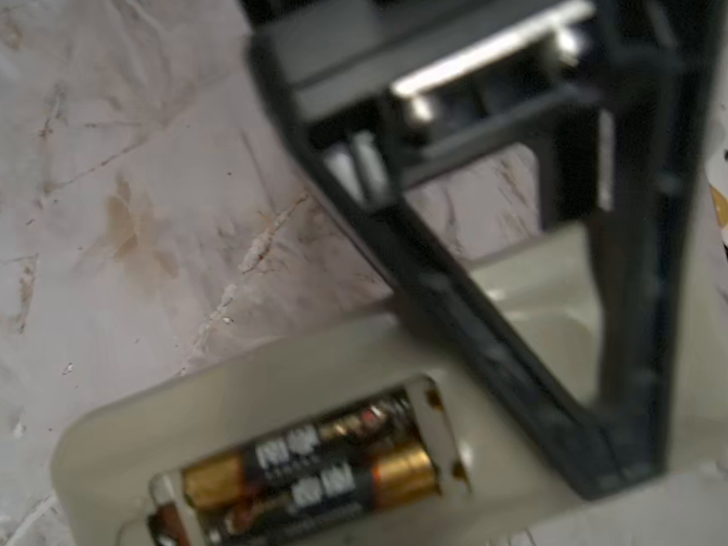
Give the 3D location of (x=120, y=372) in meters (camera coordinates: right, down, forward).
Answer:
(-0.118, 0.045, 0.253)

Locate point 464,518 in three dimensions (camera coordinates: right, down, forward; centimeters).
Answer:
(1.8, 4.4, 10.4)

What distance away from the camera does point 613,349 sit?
0.323ft

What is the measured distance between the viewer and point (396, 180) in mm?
83

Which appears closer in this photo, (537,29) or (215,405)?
(537,29)

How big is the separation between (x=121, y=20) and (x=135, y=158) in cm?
8.1

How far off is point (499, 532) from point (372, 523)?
0.96 inches

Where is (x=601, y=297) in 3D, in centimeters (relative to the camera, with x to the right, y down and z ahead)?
(4.2, 0.4, 10.3)

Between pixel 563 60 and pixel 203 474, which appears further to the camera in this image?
pixel 203 474

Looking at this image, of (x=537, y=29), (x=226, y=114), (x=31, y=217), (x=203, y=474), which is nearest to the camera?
(x=537, y=29)

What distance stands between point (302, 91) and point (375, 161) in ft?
0.047

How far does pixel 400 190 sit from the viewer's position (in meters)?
0.083

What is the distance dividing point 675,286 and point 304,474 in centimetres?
7.0

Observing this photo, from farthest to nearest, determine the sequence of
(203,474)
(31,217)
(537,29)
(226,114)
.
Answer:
(226,114) > (31,217) > (203,474) > (537,29)

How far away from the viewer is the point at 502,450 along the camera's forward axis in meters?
0.103

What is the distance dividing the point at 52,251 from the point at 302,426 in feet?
0.679

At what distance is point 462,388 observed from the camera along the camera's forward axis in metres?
0.102

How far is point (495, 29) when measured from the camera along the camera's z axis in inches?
3.01

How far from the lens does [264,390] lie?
10.3 cm

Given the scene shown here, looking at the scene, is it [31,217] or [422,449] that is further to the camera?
[31,217]

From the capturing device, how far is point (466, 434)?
0.335ft

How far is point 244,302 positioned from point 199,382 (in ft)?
0.652

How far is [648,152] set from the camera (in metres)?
0.087
